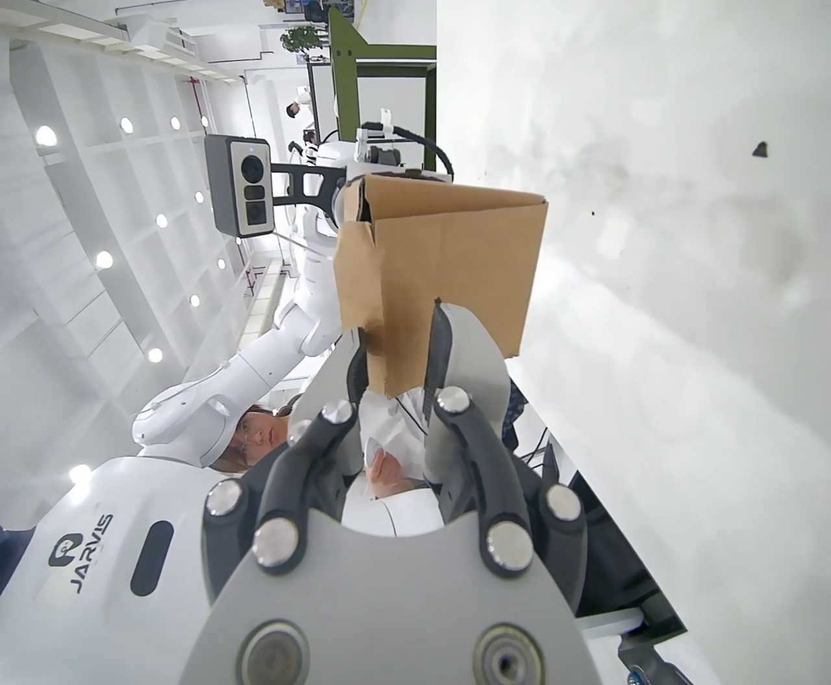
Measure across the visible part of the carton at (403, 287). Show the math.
True size ≈ 10.0 cm
Edge pixels: (335, 279), (528, 303)
Size in the image = √((528 − 335)² + (303 − 279)²) = 194 px
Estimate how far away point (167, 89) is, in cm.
479.4
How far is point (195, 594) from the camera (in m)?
0.276
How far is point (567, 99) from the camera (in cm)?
24.7
